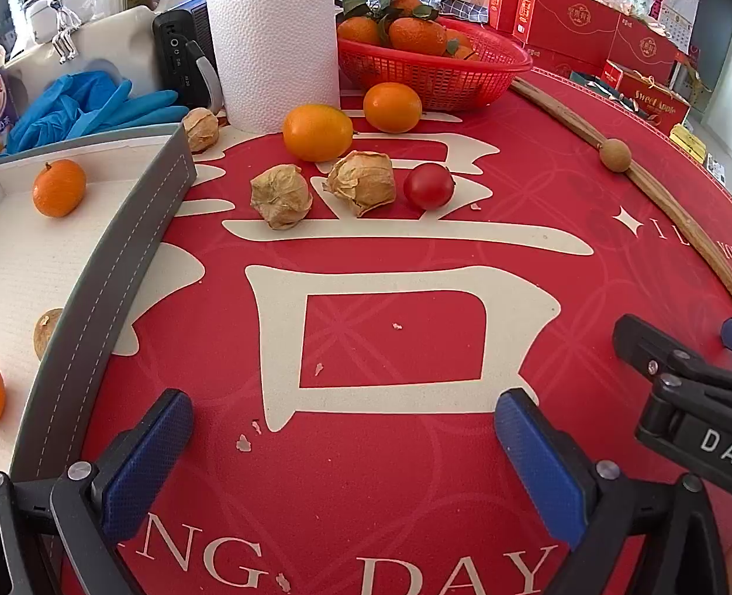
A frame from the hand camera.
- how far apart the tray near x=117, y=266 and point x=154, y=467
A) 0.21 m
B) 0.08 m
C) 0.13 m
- B) 0.08 m
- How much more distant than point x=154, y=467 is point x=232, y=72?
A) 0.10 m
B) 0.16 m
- A) 0.10 m
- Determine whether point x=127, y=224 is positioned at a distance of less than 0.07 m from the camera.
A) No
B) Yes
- A) No
